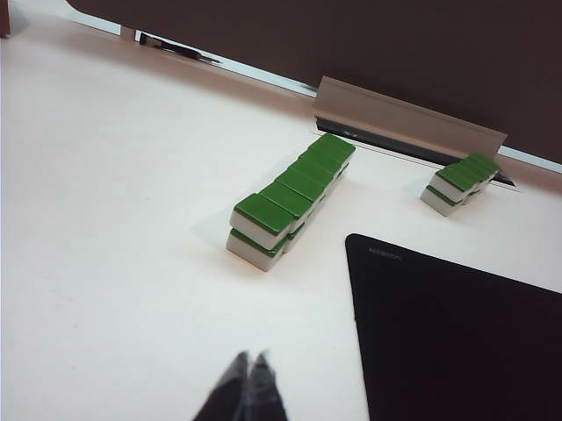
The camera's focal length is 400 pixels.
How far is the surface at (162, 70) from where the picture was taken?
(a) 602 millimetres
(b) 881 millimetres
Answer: a
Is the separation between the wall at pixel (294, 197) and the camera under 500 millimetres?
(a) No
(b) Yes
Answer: b
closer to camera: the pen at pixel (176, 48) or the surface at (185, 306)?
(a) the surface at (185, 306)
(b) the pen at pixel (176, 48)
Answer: a
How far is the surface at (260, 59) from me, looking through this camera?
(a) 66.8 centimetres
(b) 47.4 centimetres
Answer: a
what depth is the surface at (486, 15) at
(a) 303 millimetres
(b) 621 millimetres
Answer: b
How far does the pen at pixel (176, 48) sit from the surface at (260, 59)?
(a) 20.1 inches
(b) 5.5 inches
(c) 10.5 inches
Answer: b
